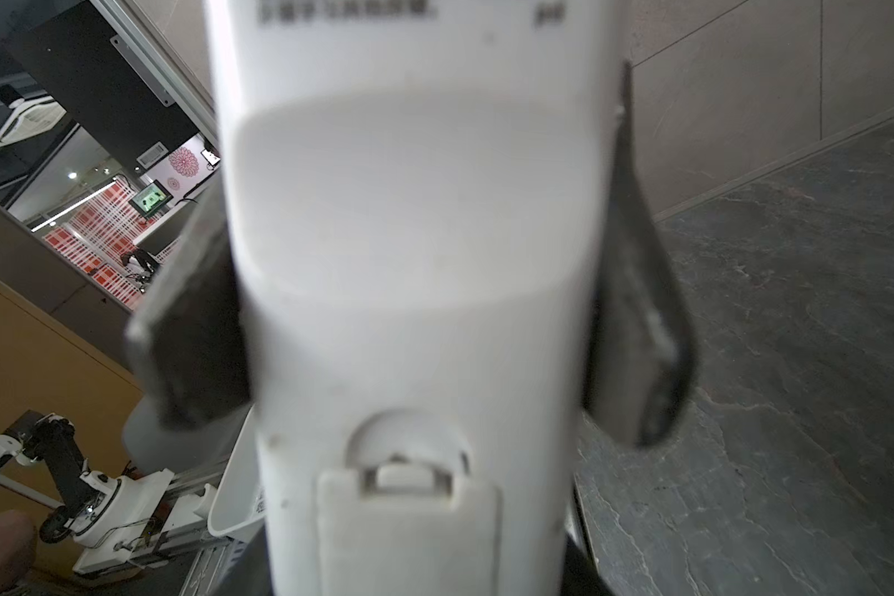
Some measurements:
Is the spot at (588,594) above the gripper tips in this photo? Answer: Nope.
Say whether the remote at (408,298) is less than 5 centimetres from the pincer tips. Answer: Nope.
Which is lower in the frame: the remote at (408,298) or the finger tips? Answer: The finger tips.
